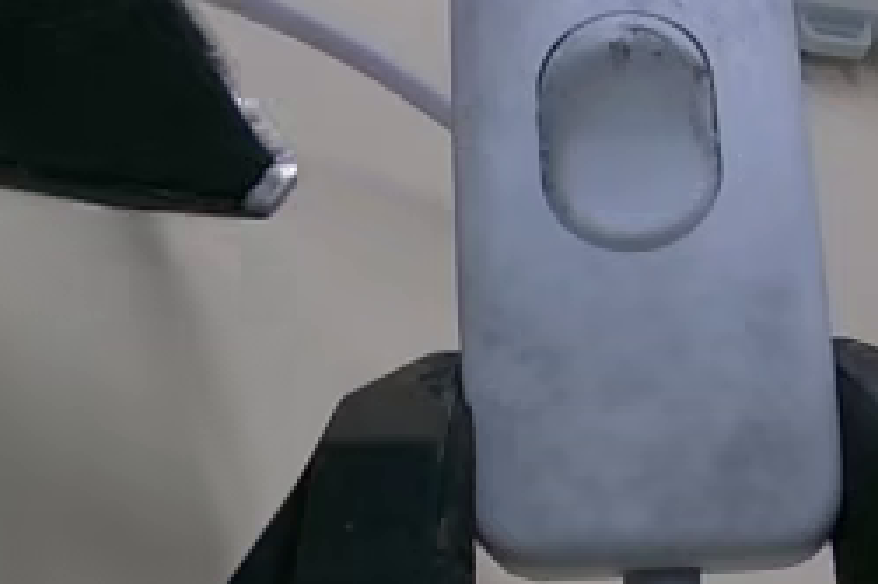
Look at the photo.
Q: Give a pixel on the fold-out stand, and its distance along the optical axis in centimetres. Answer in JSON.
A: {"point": null, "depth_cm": null}
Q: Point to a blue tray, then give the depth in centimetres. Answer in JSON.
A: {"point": null, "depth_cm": null}
